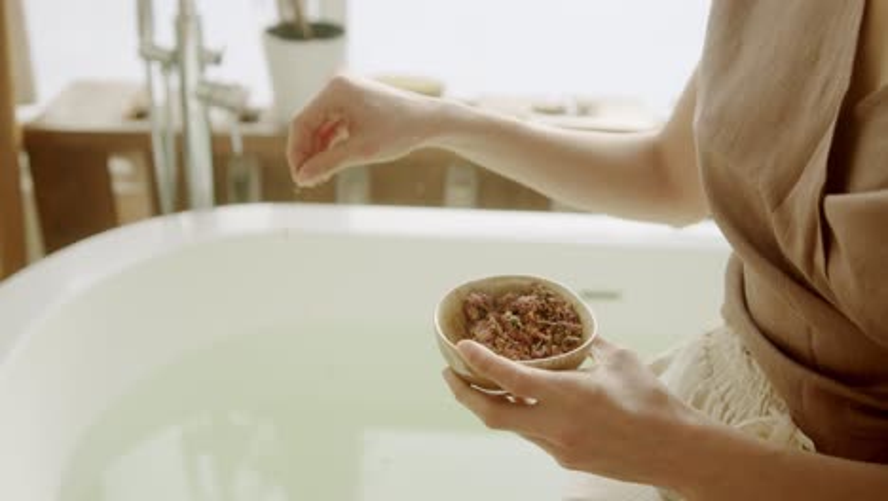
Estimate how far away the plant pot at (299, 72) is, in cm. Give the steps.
Edge pixels: (286, 23), (286, 124)
Physical size ≈ 18.8 cm
Apparent size = 124 - 23 = 101 px
Focal length ≈ 980 px
Distance from the camera = focal length * physical size / apparent size = 980 * 18.8 / 101 = 182.4 cm
